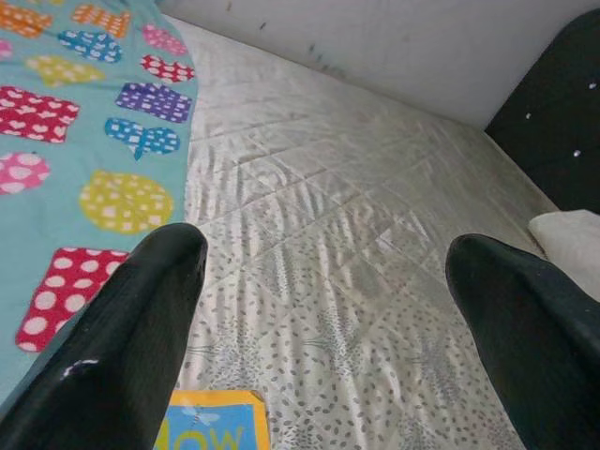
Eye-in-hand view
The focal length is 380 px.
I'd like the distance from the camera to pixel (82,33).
84.3 centimeters

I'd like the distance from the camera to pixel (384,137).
114.6 centimeters

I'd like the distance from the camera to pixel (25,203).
48.3 centimeters

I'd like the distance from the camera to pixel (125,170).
59.6 centimeters

